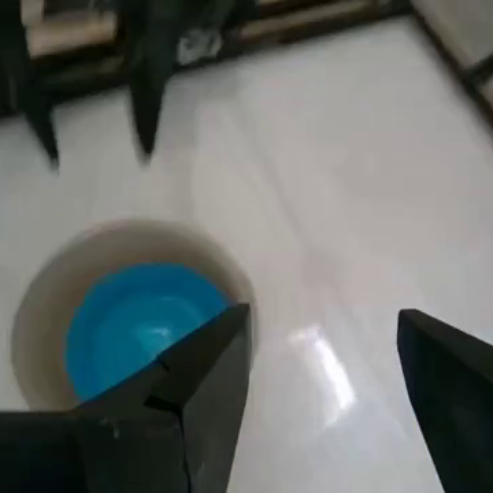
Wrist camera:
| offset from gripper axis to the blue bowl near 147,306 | Left by 12.2 cm, down by 11.7 cm. |
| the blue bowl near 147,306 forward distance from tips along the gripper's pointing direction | 22.8 cm. |
